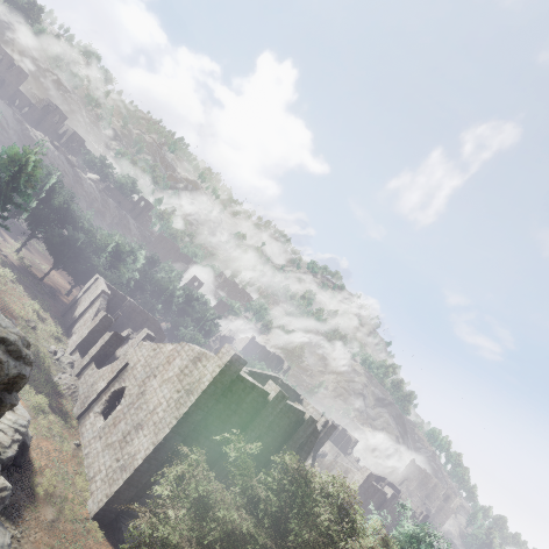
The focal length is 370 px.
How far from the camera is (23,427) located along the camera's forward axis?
1806 centimetres

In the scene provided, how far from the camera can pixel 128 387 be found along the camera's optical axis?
87.2 ft

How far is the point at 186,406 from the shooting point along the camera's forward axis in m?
21.4

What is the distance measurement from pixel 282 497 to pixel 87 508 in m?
14.1

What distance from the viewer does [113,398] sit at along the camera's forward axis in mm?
27378

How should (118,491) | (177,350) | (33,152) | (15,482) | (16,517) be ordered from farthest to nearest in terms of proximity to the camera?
1. (33,152)
2. (177,350)
3. (118,491)
4. (15,482)
5. (16,517)

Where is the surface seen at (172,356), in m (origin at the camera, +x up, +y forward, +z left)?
(-5.95, 25.81, 7.35)

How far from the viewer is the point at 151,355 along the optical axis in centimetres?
2740

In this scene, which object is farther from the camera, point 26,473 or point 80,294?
point 80,294

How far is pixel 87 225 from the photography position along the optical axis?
52221mm

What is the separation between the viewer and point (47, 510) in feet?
58.6

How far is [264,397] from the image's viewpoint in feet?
80.9

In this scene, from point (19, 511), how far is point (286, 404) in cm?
1639

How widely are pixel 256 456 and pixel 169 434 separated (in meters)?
7.94

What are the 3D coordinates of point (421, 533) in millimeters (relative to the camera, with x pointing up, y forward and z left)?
(-17262, 24567, -9668)

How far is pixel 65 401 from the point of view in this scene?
92.4 feet

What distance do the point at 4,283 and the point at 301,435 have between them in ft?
104

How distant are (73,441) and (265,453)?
13808 mm

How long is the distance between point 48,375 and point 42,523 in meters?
14.8

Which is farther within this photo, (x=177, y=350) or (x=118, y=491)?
(x=177, y=350)

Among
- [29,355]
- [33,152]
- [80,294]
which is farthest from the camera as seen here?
[80,294]

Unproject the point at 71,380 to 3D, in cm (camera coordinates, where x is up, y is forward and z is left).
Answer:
(-932, 3049, 1769)

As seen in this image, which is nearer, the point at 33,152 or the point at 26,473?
the point at 26,473
